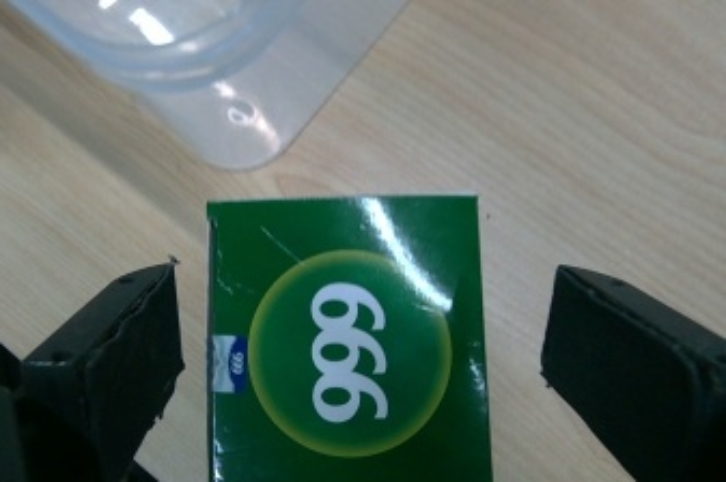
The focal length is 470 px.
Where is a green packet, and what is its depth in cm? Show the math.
Position in the image: (347, 360)
Opposite edges: (212, 355), (483, 355)
Size in pixels = 483 - 212 = 271 px
Actual size ≈ 7.1 cm
Depth = focal length · actual size / size in pixels = 470 · 7.1 / 271 = 12.3 cm
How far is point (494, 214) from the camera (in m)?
0.204
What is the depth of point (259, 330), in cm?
12.4
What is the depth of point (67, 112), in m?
0.216
